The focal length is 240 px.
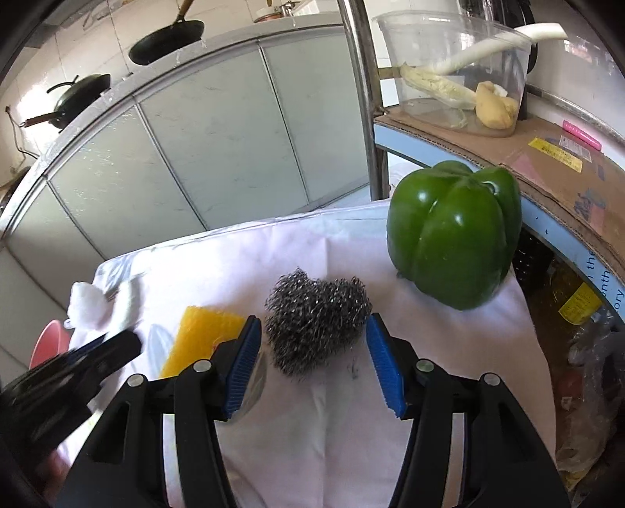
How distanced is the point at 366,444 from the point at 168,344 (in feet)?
0.567

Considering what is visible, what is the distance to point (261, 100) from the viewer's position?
608 mm

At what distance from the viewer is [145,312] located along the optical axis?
7.91 inches

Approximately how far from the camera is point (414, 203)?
116mm

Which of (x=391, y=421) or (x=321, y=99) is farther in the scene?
(x=321, y=99)

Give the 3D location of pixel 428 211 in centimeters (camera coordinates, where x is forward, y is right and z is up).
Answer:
(11.0, 5.8, 2.4)

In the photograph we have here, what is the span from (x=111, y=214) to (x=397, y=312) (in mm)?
832

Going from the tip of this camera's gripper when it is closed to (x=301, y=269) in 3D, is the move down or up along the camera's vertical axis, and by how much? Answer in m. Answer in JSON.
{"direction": "up", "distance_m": 0.028}

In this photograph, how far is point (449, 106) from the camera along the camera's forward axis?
0.854ft

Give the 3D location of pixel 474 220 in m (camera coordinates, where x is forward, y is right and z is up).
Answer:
(0.092, 0.074, 0.017)

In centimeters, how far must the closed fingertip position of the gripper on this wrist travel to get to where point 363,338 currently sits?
3.7

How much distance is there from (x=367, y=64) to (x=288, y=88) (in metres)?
0.474

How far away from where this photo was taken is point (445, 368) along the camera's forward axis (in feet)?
0.382

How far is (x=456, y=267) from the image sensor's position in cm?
10.8

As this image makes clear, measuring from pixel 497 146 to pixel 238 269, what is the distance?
312 mm

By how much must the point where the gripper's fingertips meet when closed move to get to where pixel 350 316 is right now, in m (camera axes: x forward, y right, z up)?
(-0.005, 0.019, 0.005)

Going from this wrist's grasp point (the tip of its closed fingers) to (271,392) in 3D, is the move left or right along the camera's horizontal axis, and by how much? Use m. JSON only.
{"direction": "left", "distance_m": 0.028}

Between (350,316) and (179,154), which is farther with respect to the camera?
(179,154)

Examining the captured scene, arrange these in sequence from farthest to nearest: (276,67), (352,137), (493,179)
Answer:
(352,137) → (276,67) → (493,179)

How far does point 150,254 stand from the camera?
9.49 inches

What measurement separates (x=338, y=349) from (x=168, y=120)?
0.721 m

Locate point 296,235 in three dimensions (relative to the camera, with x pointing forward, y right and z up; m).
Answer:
(0.203, -0.014, 0.019)

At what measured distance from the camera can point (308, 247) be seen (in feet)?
0.641

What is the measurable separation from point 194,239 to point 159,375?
0.142m

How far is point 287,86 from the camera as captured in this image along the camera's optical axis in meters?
0.614

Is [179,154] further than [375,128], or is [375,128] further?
[179,154]

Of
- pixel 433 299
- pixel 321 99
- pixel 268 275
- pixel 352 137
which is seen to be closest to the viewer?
pixel 433 299
